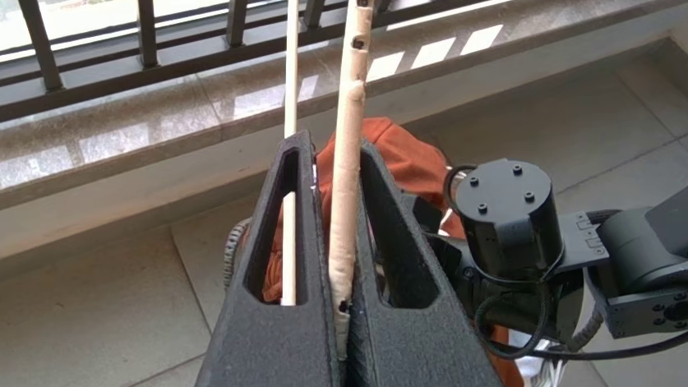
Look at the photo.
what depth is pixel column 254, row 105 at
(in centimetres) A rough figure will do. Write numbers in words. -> eighty centimetres
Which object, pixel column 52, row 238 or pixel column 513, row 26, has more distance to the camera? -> pixel column 513, row 26
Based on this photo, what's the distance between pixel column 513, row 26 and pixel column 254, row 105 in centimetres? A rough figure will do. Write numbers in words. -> fifty-three centimetres
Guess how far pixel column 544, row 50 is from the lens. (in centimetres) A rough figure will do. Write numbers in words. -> one hundred sixteen centimetres
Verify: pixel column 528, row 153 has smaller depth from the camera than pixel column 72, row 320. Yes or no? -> no
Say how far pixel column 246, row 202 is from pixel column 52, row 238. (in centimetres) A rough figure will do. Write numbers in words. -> thirty-six centimetres
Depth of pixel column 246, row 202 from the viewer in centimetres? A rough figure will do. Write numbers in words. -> one hundred three centimetres
